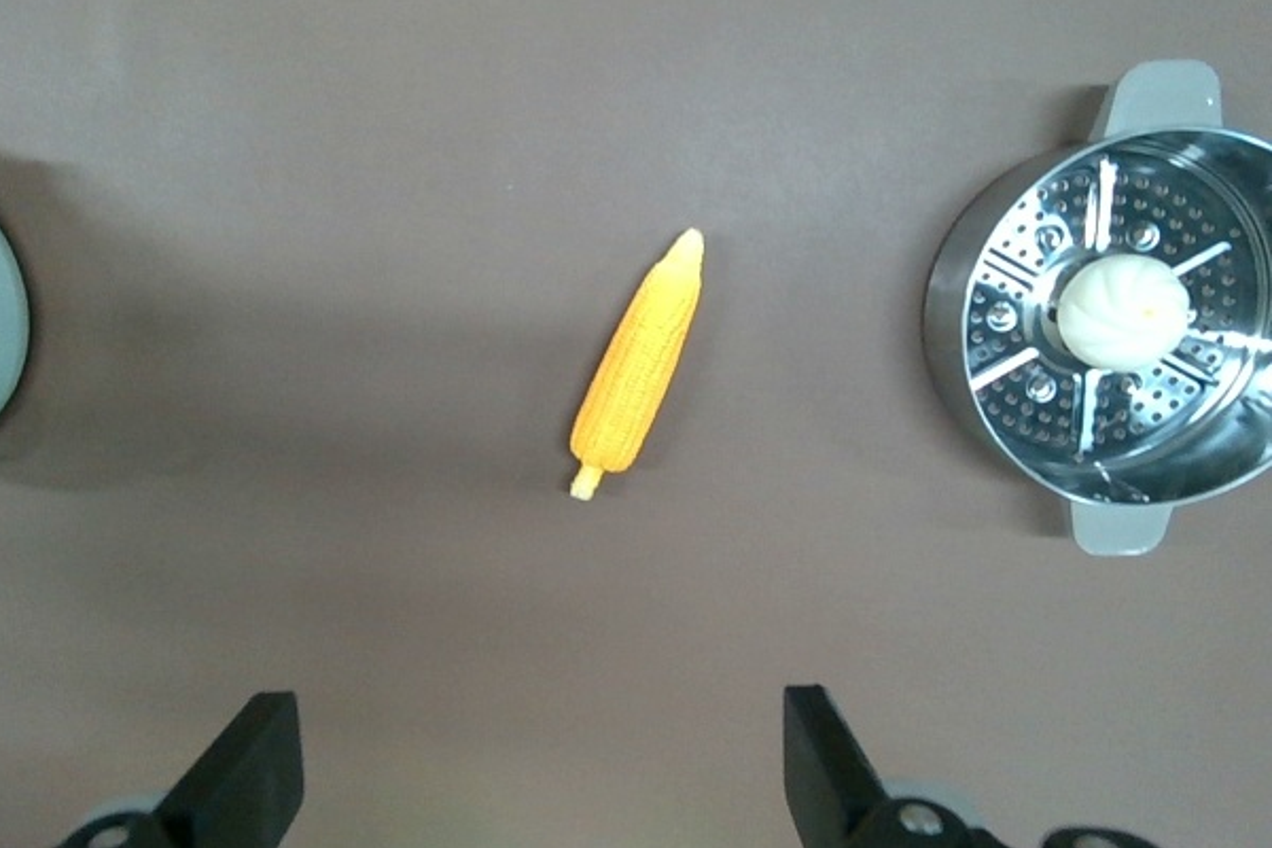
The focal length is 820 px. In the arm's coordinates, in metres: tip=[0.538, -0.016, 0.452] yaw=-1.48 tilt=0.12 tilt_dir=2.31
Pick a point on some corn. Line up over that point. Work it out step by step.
Corn: at (639, 365)
Going straight down, the gripper lands at: (633, 376)
Error right in the picture ≈ 0.004 m
Error up in the picture ≈ 0.007 m
Picture right, in the arm's axes = (cos(yaw), sin(yaw)) = (cos(-1.48), sin(-1.48)) = (0.091, -0.996)
Picture up, in the arm's axes = (-sin(yaw), cos(yaw)) = (0.996, 0.091)
Move = error right × picture right + error up × picture up = 0.004 × (0.091, -0.996) + 0.007 × (0.996, 0.091) = (0.007, -0.003) m
New position = tip + move = (0.538, -0.016) + (0.007, -0.003) = (0.545, -0.019) m
Distance to move = √(0.007² + (-0.003)²) = 0.008 m
Lined up before the move (within 0.02 m)? 0.008 < 0.02, so yes
